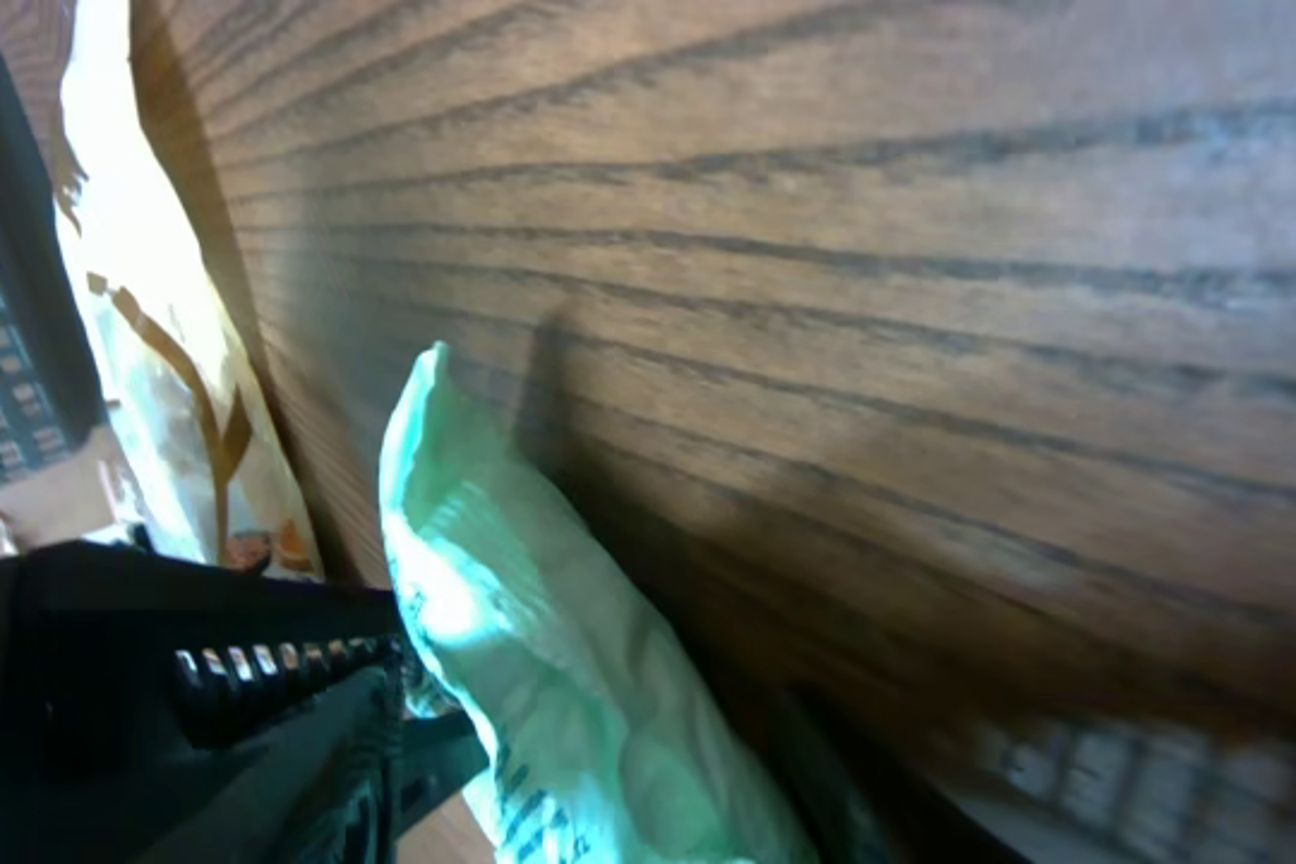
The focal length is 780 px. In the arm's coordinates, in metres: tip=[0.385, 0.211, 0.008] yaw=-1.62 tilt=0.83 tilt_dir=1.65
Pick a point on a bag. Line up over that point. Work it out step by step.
Bag: pixel (622, 781)
Where the gripper would land: (605, 714)
Gap right in the image ≈ 0.008 m
Gap up in the image ≈ -0.001 m
Image right, in the arm's axes = (cos(yaw), sin(yaw)) = (cos(-1.62), sin(-1.62)) = (-0.049, -0.999)
Image up, in the arm's axes = (-sin(yaw), cos(yaw)) = (0.999, -0.049)
Move = gap right × image right + gap up × image up = 0.008 × (-0.049, -0.999) + (-0.001) × (0.999, -0.049) = (-0.001, -0.008) m
New position = tip + move = (0.385, 0.211) + (-0.001, -0.008) = (0.384, 0.203) m
Distance to move = √((-0.001)² + (-0.008)²) = 0.008 m
Lined up already (within 0.02 m)? 0.008 < 0.02, so yes
